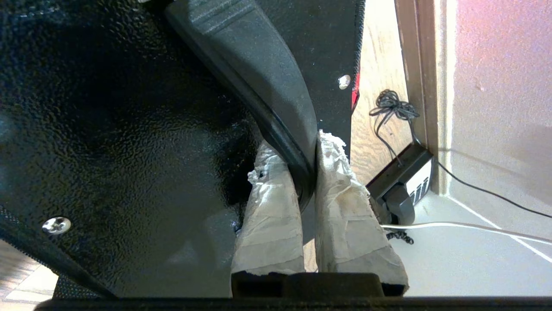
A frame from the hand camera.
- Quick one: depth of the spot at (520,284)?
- About 58.6 cm.
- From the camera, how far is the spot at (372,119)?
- About 52.5 cm.
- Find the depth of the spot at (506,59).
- Looks like 33.0 cm.
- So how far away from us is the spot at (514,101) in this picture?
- Approximately 36.4 cm.
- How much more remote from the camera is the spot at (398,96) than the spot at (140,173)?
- 37.2 cm, approximately.
